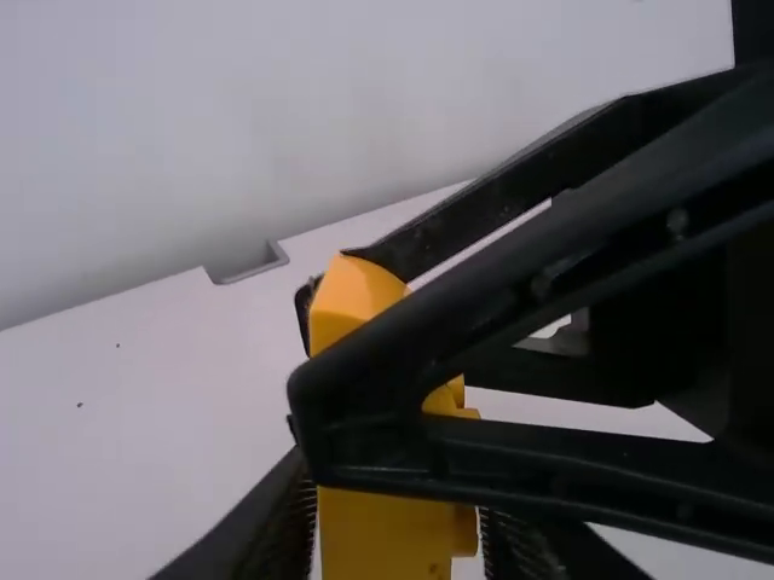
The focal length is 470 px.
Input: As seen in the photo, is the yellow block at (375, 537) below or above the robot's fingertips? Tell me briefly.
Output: The yellow block at (375, 537) appears below the robot's fingertips in the photo.
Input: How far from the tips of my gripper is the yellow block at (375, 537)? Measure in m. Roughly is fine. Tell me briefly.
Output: Approximately 0.02 m.
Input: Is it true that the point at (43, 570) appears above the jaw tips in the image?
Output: No.
